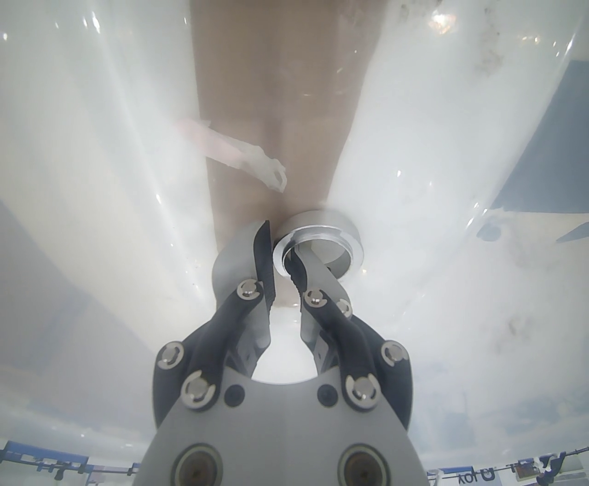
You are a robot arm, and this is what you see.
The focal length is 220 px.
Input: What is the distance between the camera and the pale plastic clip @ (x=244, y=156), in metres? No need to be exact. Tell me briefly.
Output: I'd say 0.10 meters.
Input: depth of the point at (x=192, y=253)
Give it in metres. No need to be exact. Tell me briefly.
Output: Estimated at 0.15 meters.
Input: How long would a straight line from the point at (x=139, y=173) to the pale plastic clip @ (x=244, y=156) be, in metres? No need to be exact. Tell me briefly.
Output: About 0.06 meters apart.
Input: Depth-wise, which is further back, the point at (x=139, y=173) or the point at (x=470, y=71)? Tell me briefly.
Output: The point at (x=139, y=173), it's more distant.
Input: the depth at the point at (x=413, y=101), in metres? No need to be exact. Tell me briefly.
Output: I'd estimate 0.08 meters.
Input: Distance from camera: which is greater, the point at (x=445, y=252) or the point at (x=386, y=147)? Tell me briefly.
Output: The point at (x=445, y=252).
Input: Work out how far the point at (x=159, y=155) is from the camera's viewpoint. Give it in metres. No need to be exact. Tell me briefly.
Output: The point at (x=159, y=155) sits about 0.10 meters away.
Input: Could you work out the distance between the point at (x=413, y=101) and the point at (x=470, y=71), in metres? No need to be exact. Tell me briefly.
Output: Roughly 0.02 meters.
